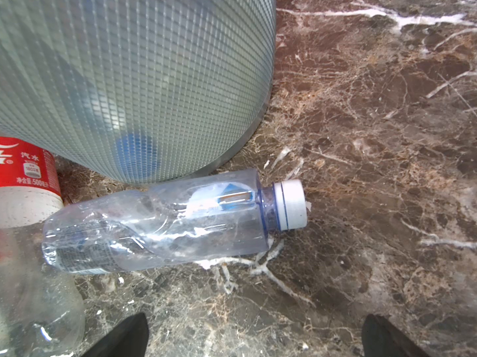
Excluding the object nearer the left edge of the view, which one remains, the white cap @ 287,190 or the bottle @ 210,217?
the white cap

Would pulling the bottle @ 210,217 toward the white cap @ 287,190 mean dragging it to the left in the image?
no

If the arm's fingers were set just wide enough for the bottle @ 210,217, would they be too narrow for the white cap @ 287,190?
no

